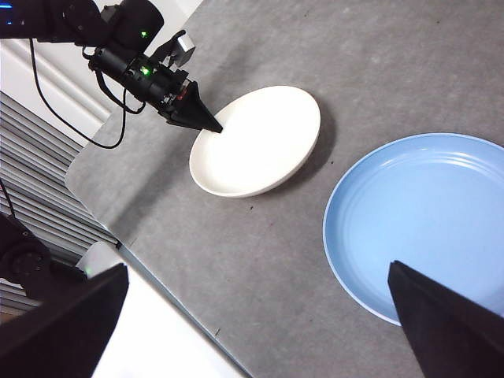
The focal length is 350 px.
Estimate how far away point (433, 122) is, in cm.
40.6
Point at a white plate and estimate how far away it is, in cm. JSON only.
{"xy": [266, 139], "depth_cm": 50.8}
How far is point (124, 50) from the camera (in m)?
0.448
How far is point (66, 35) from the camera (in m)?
0.410
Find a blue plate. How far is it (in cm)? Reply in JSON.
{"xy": [419, 202], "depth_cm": 36.4}
